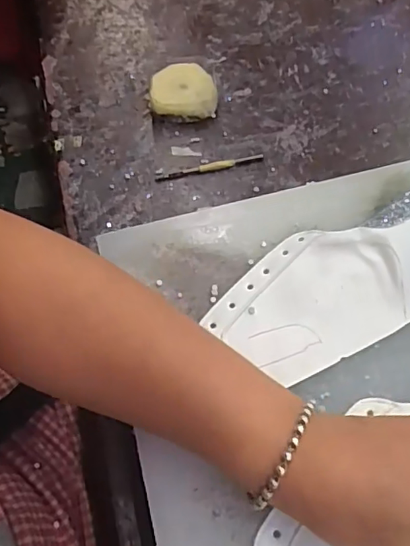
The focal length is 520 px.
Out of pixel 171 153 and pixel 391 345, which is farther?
pixel 171 153

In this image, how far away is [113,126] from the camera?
0.480 metres

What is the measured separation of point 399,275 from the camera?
1.141 feet

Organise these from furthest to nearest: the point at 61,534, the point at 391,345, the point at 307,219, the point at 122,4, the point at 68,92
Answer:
the point at 122,4 → the point at 68,92 → the point at 61,534 → the point at 307,219 → the point at 391,345

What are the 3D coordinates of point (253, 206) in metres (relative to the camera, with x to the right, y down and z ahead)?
(0.037, -0.053, 0.392)

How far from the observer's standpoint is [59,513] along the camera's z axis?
0.459 meters

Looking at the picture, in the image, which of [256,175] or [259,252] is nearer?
[259,252]

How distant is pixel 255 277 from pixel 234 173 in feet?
0.449

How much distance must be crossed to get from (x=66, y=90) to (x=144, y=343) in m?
0.342

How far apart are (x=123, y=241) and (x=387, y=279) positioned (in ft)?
0.611

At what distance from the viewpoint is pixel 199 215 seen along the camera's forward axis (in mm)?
390

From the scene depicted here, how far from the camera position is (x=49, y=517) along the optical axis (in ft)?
1.479

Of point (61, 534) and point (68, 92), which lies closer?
point (61, 534)

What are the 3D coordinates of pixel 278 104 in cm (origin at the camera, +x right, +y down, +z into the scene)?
(7.4, -17.0, 50.1)

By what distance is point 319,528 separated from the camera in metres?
0.261

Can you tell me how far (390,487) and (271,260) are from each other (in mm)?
164

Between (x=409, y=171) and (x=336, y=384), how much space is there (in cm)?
18.9

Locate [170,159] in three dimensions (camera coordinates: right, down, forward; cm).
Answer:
(-3.0, -10.6, 46.3)

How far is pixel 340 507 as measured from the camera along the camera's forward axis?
25.2 cm

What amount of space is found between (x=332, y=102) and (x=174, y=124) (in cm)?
16.0

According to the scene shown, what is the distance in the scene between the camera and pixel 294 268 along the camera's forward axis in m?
0.358

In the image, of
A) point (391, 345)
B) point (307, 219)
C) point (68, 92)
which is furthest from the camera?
point (68, 92)

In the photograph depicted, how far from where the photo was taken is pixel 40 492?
45.8 centimetres
